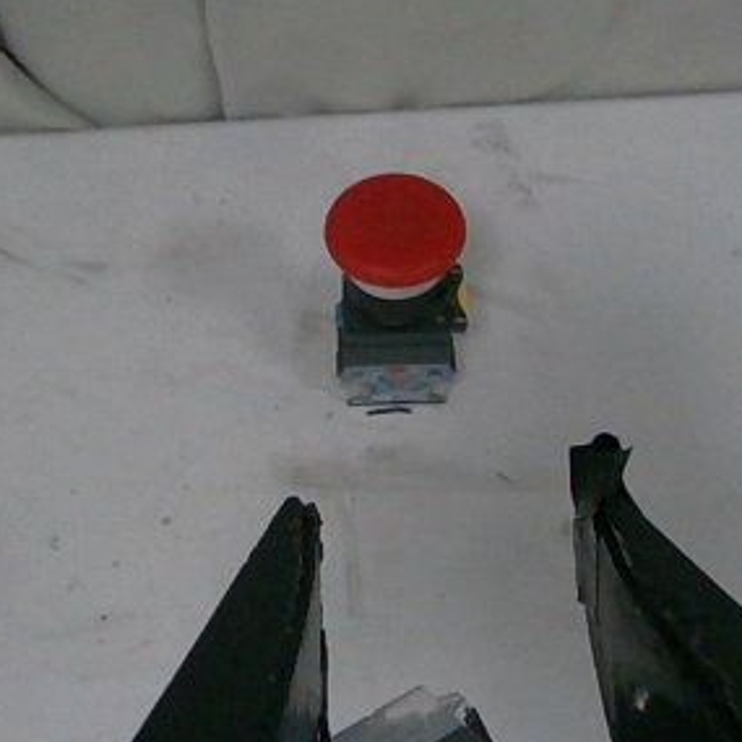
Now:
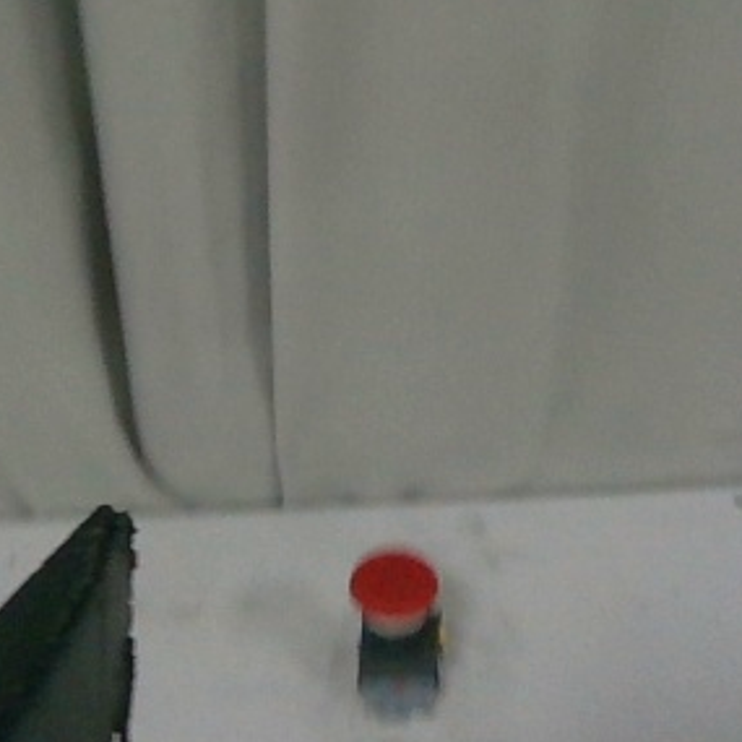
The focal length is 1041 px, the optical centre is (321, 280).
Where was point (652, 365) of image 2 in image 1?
out of view
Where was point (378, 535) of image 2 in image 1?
[360, 155]
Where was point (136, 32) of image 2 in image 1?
out of view
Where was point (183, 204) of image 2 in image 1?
out of view
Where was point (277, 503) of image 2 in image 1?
[215, 117]
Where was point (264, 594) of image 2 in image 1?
[199, 241]
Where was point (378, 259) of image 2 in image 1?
out of view
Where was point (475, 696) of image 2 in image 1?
[500, 376]
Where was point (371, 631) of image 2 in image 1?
[358, 297]
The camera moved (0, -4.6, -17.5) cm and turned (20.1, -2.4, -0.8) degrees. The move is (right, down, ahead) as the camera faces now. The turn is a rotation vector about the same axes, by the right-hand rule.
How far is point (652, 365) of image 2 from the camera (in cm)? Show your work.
Same point in image 1: out of view, so can't triangulate
Depth by eye ≈ 49.6 cm
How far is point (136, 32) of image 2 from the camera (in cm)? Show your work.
Same point in image 1: out of view, so can't triangulate
Depth by eye ≈ 38.3 cm
